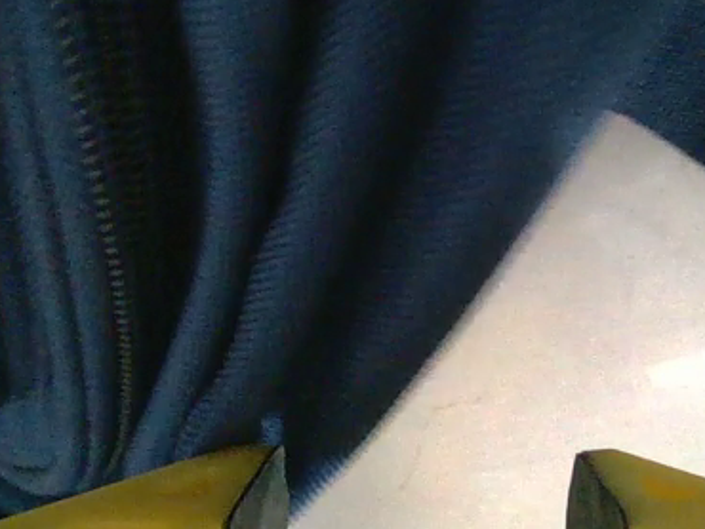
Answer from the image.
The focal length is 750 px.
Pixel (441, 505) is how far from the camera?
Maybe 21.4 cm.
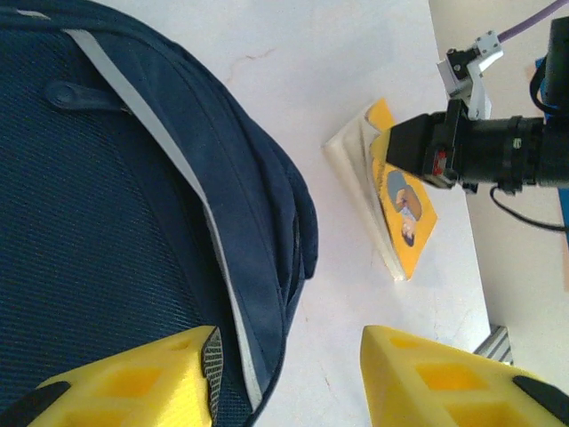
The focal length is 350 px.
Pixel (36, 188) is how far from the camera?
Maybe 14.2 cm.
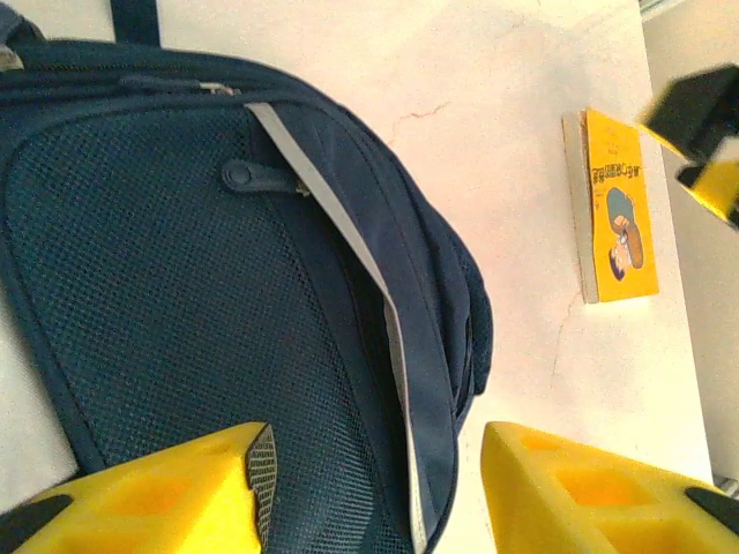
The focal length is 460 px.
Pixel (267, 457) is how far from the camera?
Maybe 9.1 cm.
